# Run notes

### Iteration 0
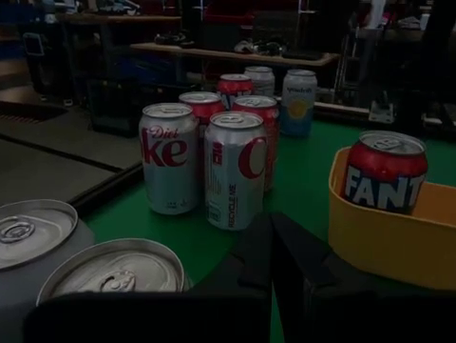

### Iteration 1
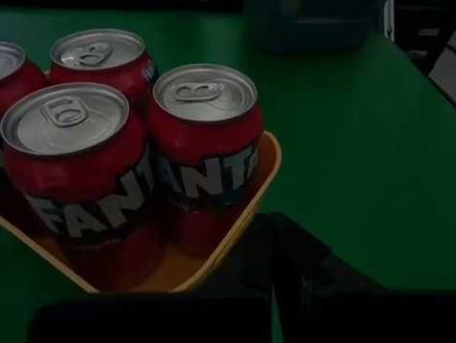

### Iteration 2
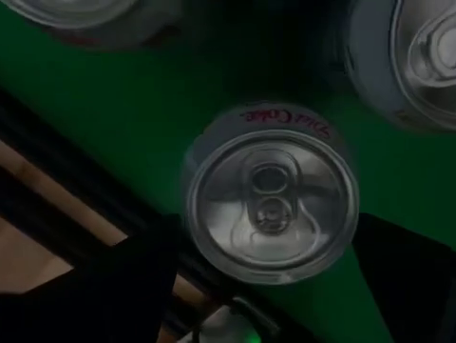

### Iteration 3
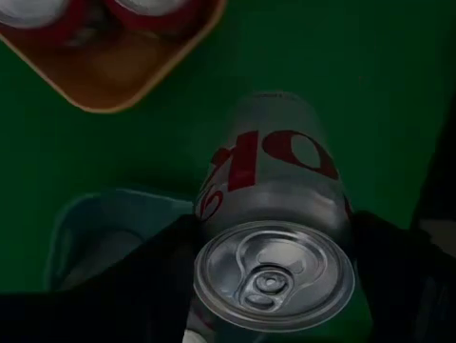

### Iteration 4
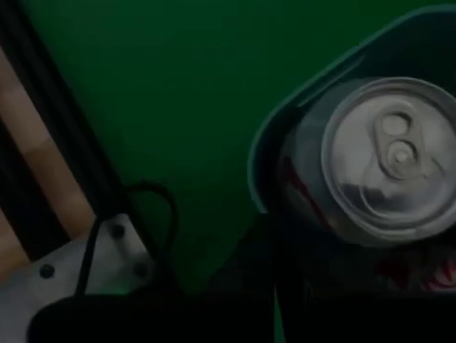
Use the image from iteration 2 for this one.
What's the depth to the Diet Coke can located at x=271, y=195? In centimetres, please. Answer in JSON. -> {"value_cm": 9.7}
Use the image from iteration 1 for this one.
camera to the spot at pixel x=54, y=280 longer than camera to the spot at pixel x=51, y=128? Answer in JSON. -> {"value": true}
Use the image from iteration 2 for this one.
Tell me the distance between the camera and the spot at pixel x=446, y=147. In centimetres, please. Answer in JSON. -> {"value_cm": 20.4}
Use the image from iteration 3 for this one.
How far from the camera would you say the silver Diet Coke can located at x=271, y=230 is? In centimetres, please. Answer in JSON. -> {"value_cm": 9.3}
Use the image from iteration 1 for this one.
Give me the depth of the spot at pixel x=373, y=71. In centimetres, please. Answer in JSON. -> {"value_cm": 45.3}
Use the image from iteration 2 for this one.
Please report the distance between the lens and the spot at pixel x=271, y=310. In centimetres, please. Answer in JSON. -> {"value_cm": 25.7}
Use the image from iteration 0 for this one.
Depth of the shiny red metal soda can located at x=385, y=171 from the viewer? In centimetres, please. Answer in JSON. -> {"value_cm": 25.0}
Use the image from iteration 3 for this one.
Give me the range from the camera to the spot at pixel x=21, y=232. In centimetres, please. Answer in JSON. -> {"value_cm": 33.2}
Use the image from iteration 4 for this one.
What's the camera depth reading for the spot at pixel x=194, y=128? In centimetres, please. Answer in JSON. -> {"value_cm": 23.3}
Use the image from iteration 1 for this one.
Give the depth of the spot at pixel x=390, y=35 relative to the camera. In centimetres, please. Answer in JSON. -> {"value_cm": 55.0}
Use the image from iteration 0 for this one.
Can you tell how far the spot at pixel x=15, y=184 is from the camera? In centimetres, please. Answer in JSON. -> {"value_cm": 223.8}
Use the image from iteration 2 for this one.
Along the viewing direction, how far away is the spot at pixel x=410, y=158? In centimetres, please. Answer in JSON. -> {"value_cm": 21.0}
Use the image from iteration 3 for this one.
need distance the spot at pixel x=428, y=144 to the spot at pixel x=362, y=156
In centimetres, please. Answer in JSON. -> {"value_cm": 8.4}
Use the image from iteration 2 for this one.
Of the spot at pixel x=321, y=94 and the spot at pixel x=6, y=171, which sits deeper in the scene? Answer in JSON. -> {"value": "spot at pixel x=6, y=171"}
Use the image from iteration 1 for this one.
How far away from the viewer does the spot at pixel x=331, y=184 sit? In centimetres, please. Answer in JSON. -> {"value_cm": 29.4}
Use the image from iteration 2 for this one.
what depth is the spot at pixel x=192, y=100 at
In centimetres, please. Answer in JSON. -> {"value_cm": 21.2}
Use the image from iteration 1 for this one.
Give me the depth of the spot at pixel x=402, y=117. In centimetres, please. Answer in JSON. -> {"value_cm": 37.5}
